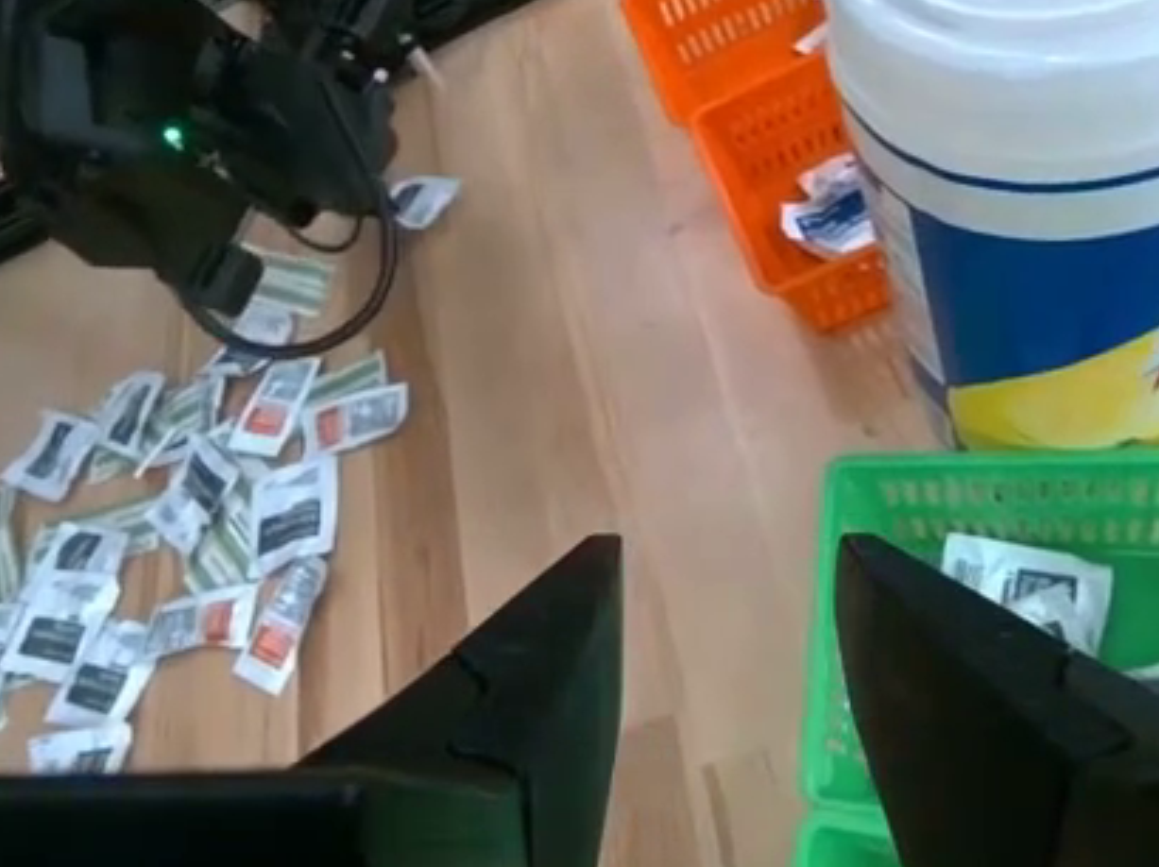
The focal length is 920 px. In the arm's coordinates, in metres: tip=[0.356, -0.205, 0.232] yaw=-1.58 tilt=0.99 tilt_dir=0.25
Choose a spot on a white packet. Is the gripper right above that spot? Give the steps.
White packet: pixel (270, 661)
Where the gripper would land: (940, 841)
Error right in the image ≈ -0.287 m
Error up in the image ≈ 0.086 m
Image right, in the arm's axes = (cos(yaw), sin(yaw)) = (cos(-1.58), sin(-1.58)) = (-0.009, -1.000)
Image up, in the arm's axes = (-sin(yaw), cos(yaw)) = (1.000, -0.009)
Move = error right × image right + error up × image up = -0.287 × (-0.009, -1.000) + 0.086 × (1.000, -0.009) = (0.089, 0.286) m
New position = tip + move = (0.356, -0.205) + (0.089, 0.286) = (0.445, 0.081) m
Distance to move = √(0.089² + 0.286²) = 0.300 m
Lined up (within 0.02 m)? 0.300 ≥ 0.02, so no
